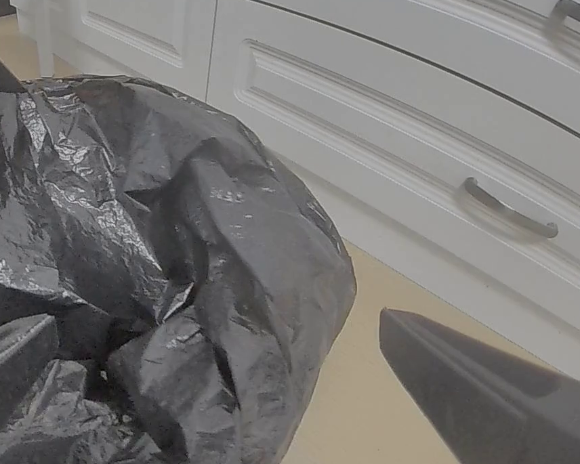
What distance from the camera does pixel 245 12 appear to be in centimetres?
35.8

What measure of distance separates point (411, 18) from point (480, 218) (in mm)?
214

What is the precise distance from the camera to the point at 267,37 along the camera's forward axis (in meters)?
0.366

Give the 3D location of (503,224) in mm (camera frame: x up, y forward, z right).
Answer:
(-1, 357, 224)

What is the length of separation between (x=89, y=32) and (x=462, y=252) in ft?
2.342

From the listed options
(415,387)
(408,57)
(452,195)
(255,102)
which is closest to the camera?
(415,387)

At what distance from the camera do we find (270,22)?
35.3 centimetres

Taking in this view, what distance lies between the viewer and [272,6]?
340 millimetres

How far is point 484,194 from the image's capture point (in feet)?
1.137

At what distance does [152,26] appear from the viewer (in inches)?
17.33

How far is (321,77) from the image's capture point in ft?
1.208

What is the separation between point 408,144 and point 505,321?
25.7 centimetres

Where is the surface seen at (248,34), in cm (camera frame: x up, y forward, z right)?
(23.4, 37.6, -4.3)

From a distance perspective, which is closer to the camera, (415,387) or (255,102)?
(415,387)

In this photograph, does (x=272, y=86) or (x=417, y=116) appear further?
(x=272, y=86)

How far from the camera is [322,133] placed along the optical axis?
409mm

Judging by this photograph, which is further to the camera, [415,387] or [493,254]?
[493,254]

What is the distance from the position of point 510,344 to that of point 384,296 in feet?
0.617

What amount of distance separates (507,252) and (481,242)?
0.030m

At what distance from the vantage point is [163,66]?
0.475 meters

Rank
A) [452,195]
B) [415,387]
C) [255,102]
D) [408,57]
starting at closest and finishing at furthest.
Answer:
[415,387] < [408,57] < [452,195] < [255,102]

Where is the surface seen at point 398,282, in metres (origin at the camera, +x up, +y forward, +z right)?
(-0.067, 0.466, 0.140)

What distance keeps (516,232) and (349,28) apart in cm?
27.0
